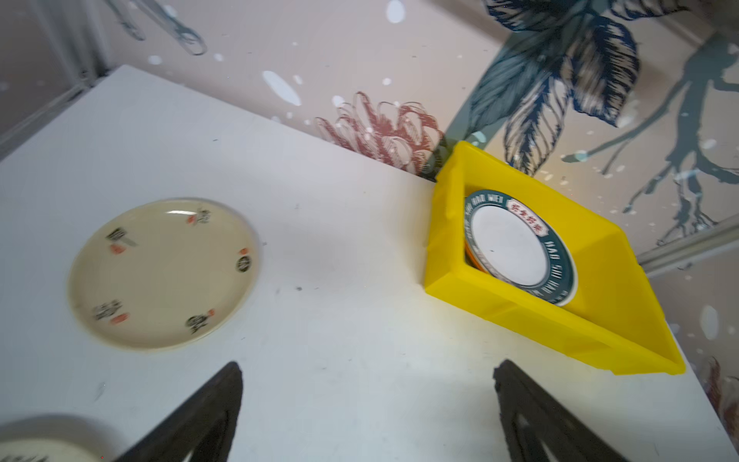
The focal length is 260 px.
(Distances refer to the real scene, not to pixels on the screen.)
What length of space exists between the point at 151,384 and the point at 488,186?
51.8 cm

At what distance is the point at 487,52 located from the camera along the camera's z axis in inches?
14.33

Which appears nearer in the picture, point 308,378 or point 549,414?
point 549,414

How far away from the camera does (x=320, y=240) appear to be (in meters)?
0.36

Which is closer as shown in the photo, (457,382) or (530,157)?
(457,382)

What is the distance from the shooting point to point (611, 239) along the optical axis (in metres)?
0.49

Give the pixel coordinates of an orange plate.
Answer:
(473, 262)

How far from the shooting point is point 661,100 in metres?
0.39

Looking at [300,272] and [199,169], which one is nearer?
[300,272]

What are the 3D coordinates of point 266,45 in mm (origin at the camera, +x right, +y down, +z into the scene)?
(-145, -242, 372)

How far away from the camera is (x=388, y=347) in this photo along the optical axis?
316 millimetres

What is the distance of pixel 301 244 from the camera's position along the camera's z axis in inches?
13.52

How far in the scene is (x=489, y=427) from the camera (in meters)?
0.31

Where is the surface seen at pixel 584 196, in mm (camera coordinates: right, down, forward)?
(460, -57, 549)

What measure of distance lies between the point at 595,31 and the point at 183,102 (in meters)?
0.58

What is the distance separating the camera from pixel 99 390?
21.1 centimetres

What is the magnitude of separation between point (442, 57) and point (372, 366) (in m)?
0.40

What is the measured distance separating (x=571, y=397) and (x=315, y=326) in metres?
0.39
